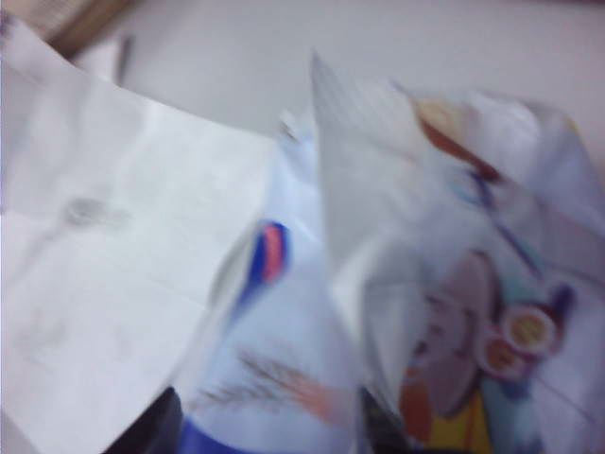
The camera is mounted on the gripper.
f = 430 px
Operator: How far off is point column 585, row 401 from whoever took this picture?
Robot: 3.5 inches
Operator: How far off is point column 262, row 416 from whoever took this picture?
Robot: 4.4 inches
Operator: How far off is point column 409, row 390 from whoever took this picture?
Robot: 3.7 inches
Operator: How far off is point column 77, row 48 from whoever took this picture?
Robot: 13.3 inches
